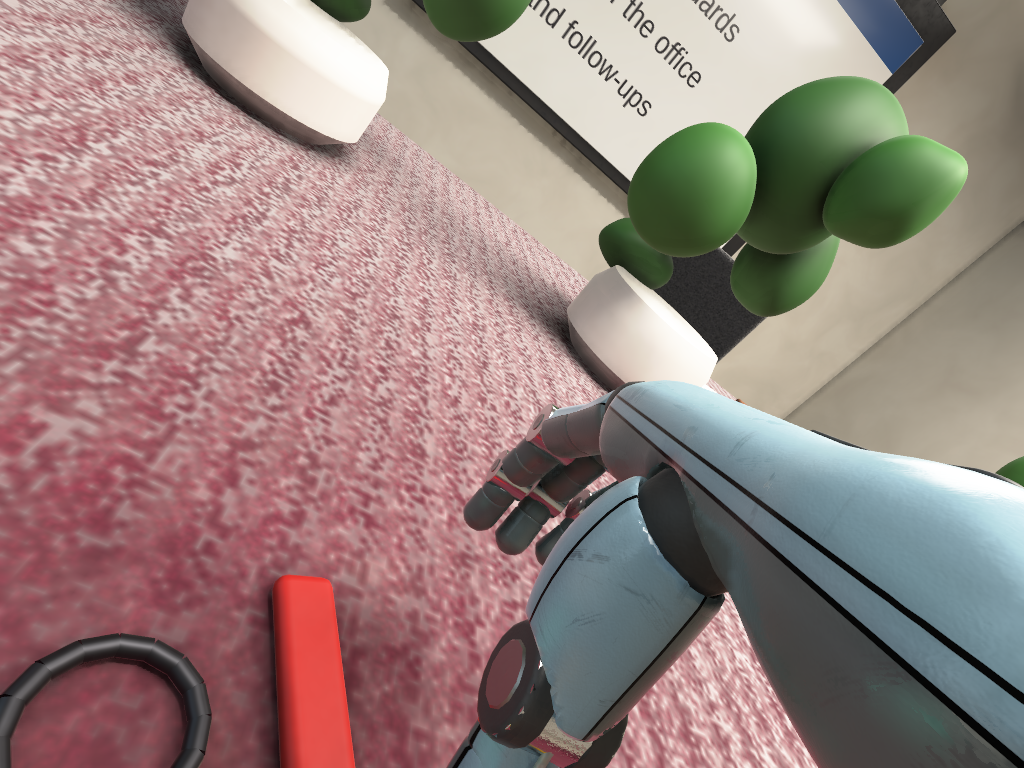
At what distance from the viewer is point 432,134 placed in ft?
9.909

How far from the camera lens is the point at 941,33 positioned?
9.139 ft

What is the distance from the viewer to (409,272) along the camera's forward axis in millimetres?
656

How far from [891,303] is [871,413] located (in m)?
0.750

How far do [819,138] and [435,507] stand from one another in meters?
0.662

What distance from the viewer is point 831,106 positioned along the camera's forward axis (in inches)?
27.48

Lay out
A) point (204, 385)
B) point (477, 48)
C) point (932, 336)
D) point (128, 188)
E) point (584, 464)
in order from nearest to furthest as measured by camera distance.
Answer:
point (584, 464)
point (204, 385)
point (128, 188)
point (477, 48)
point (932, 336)

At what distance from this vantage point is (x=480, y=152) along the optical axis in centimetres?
308.0

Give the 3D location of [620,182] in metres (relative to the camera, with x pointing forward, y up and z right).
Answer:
(3.064, 1.093, 0.589)

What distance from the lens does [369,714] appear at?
245 mm

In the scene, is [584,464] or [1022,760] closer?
[1022,760]

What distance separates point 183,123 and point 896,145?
0.767m

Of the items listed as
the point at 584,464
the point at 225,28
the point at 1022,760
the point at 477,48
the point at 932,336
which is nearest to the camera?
the point at 1022,760

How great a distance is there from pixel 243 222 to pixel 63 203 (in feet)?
0.470

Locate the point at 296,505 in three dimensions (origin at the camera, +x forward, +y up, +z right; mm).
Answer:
(301, -65, -115)

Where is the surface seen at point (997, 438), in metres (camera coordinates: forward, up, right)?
(2.939, -0.284, 2.526)

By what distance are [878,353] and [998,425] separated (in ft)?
3.037

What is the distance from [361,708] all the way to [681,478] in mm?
212

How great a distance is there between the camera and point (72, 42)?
516 millimetres

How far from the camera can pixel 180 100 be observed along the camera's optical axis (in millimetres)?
581

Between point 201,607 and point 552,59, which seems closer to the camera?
point 201,607

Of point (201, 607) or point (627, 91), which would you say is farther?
point (627, 91)

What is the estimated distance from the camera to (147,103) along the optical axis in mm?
527
